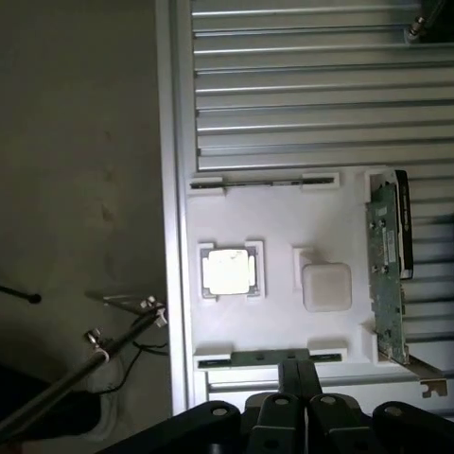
If the photo were rotated 180 degrees, would the square processor be to the right or left of the green expansion card seen at (385, 269)?
1) right 2) left
1)
In the picture, if the ram slid a little to the left, would the sideways gap between the ram and the white block seen at (326, 285) widen?
1) yes 2) no
1)
If both were identical tools, which would look larger to this wrist camera, the square processor or the white block seen at (326, 285)?
1) the white block 2) the square processor
1)
Suppose the frame gets spun around a half turn. Would the green expansion card seen at (385, 269) then be to the right or left of the ram?
1) left 2) right
1)
If a text caption were centered exactly between the square processor and the white block seen at (326, 285), on which side of the caption would the white block seen at (326, 285) be: right or left?
1) left 2) right
2)
A helper must lay a rope straight from the camera to one object. Which requires the longest rope, the square processor or the white block seen at (326, 285)?
1) the square processor 2) the white block
1)
